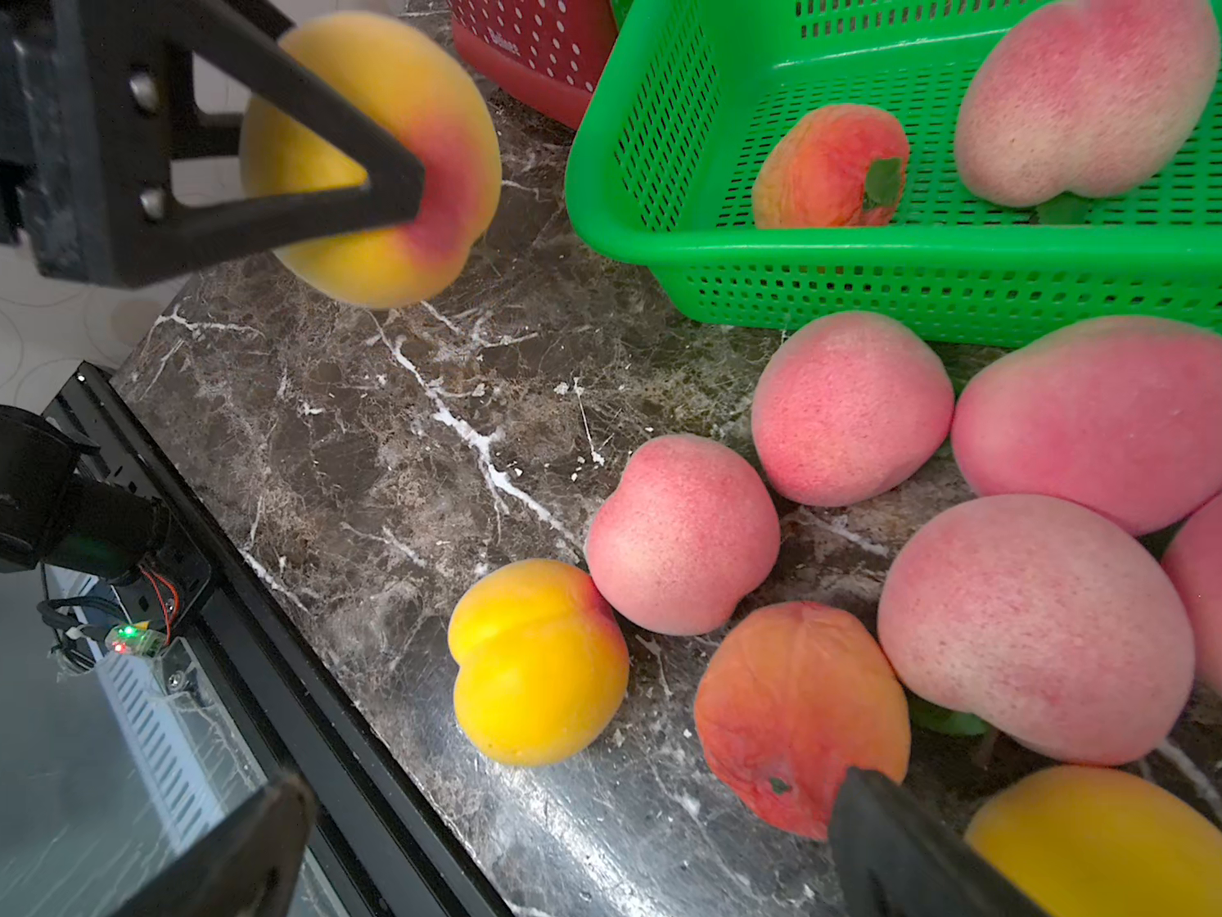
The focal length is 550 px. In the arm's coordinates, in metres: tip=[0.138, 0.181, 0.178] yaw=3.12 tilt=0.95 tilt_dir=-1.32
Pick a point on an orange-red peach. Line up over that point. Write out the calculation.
Orange-red peach: pixel (800, 715)
Spot straight below the gripper: (721, 779)
Offset right in the picture: about 0.037 m
Offset up in the picture: about 0.019 m
Picture right, in the arm's axes = (cos(yaw), sin(yaw)) = (cos(3.12), sin(3.12)) = (-1.000, 0.022)
Picture up, in the arm's axes = (-sin(yaw), cos(yaw)) = (-0.022, -1.000)
Move = offset right * picture right + offset up * picture up = 0.037 * (-1.000, 0.022) + 0.019 * (-0.022, -1.000) = (-0.037, -0.018) m
New position = tip + move = (0.138, 0.181) + (-0.037, -0.018) = (0.101, 0.163) m
Length of the move = sqrt((-0.037)^2 + (-0.018)^2) = 0.041 m
Lined up to begin with (within 0.02 m)? 0.041 >= 0.02, so no
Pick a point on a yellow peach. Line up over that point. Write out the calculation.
Yellow peach: pixel (388, 84)
Spot straight below the gripper: (721, 779)
Offset right in the picture: about -0.046 m
Offset up in the picture: about 0.165 m
Picture right, in the arm's axes = (cos(yaw), sin(yaw)) = (cos(3.12), sin(3.12)) = (-1.000, 0.022)
Picture up, in the arm's axes = (-sin(yaw), cos(yaw)) = (-0.022, -1.000)
Move = offset right * picture right + offset up * picture up = -0.046 * (-1.000, 0.022) + 0.165 * (-0.022, -1.000) = (0.042, -0.166) m
New position = tip + move = (0.138, 0.181) + (0.042, -0.166) = (0.180, 0.015) m
Length of the move = sqrt(0.042^2 + (-0.166)^2) = 0.171 m
Lined up to begin with (within 0.02 m)? 0.171 >= 0.02, so no
